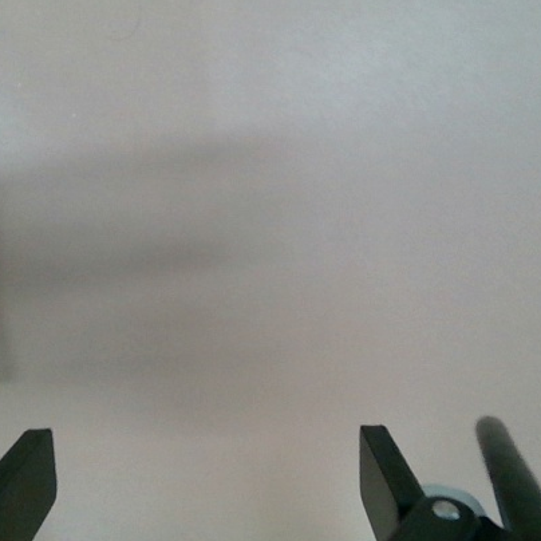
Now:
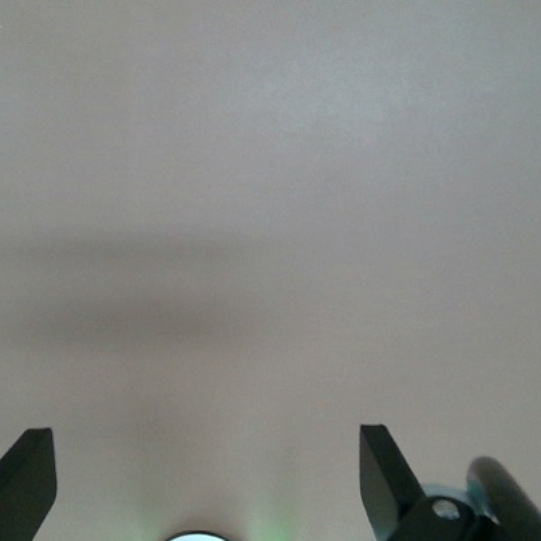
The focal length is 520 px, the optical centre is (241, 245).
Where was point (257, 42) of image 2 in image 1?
[352, 103]
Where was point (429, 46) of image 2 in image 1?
out of view
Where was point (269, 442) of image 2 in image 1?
hidden
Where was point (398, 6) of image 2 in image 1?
[511, 45]
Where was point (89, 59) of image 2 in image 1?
[169, 140]
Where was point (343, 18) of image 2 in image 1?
[448, 66]
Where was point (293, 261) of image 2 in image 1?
[405, 328]
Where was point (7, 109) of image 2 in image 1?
[90, 199]
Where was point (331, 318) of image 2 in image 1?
[448, 381]
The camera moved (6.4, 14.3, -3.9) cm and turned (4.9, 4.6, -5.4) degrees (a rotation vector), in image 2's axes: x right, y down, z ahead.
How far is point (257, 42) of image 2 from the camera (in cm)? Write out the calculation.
Match in image 1: (352, 103)
Lens distortion: small
With the camera's turn undone = (352, 103) rotated by (-4.9, -4.6, 5.4) degrees = (318, 160)
Parallax in y = 160 - 42 = 118 px
Pixels from centre = 160 - 245 = -85 px
Depth = (focal length * move down - pixels from centre * move ahead) / parallax = (520 * 14.3 - (-85) * (-3.9)) / 118 = (7436 - 331.5) / 118 = 7104.5 / 118 = 60.2 cm
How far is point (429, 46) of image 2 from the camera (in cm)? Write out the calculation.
Match in image 1: out of view, so can't triangulate
Depth by eye: about 59.5 cm
